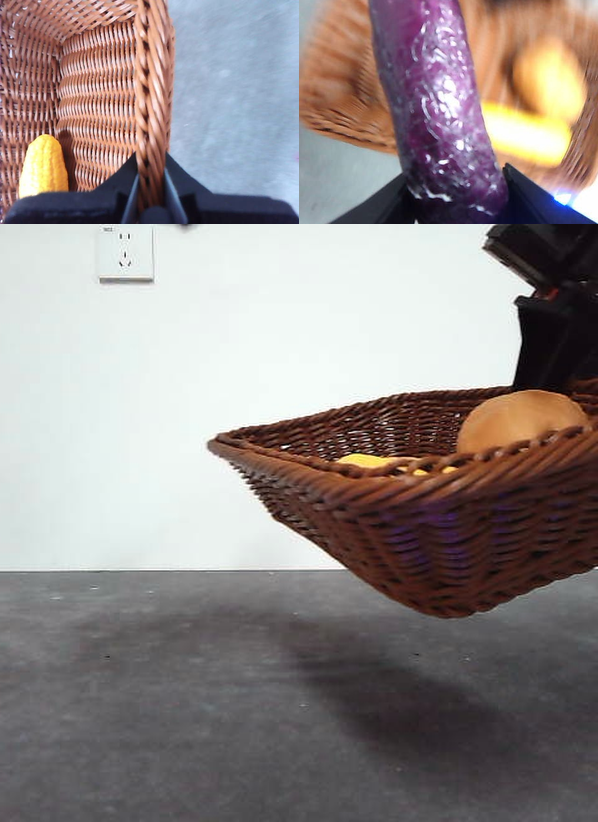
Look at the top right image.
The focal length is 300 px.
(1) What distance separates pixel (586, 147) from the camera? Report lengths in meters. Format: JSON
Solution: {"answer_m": 0.348}
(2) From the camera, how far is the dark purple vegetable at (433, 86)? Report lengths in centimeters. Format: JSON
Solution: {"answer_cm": 8.4}
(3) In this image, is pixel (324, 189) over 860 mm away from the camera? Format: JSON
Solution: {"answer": false}
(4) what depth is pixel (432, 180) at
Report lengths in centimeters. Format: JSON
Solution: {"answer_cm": 8.5}
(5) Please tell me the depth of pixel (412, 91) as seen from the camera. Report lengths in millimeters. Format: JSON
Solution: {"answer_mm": 85}
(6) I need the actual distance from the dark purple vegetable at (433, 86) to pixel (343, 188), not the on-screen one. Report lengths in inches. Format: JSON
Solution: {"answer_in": 12.9}
